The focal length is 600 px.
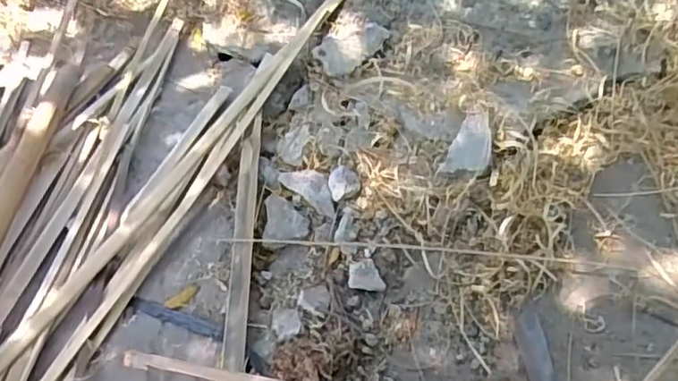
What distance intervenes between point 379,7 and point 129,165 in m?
0.59

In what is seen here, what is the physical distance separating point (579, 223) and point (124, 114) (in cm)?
90.0

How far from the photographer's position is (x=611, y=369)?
869 millimetres

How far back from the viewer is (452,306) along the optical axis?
0.92 m

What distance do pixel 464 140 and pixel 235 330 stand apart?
485mm

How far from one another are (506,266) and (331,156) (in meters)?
0.36

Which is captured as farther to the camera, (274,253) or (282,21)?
(282,21)

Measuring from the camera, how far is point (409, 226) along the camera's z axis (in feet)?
3.34

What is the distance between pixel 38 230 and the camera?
41.92 inches

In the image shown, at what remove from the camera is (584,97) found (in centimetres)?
108.4

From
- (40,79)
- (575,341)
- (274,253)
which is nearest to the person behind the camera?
(575,341)

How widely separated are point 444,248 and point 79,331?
1.942ft

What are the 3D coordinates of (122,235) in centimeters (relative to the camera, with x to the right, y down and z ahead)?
(-37.2, 7.8, 102.5)

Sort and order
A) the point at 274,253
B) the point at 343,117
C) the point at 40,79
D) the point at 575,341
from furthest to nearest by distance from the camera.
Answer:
the point at 40,79 > the point at 343,117 > the point at 274,253 > the point at 575,341

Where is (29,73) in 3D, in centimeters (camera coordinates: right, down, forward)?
(-69.6, -26.3, 134.5)

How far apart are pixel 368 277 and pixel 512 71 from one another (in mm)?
495

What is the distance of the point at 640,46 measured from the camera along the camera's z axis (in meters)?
1.11

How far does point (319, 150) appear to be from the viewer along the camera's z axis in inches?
42.41

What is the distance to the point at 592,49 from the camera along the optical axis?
1139 mm

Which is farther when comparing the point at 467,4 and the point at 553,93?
the point at 467,4

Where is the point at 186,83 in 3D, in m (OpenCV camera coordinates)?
(-0.330, -0.231, 1.292)

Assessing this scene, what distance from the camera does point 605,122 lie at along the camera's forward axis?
3.490ft

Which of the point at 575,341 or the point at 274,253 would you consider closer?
the point at 575,341
